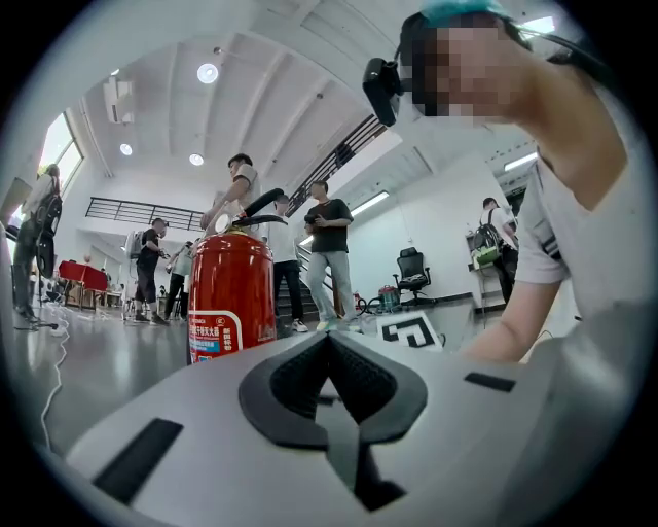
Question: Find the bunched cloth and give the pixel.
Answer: I can't tell, because I don't see any bunched cloth.

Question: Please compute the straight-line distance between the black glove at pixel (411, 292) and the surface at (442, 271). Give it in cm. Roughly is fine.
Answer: I can't spot any black glove.

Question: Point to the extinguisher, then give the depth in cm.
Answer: (228, 292), 17 centimeters

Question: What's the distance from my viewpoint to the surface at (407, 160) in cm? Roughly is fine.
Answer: About 243 centimeters.

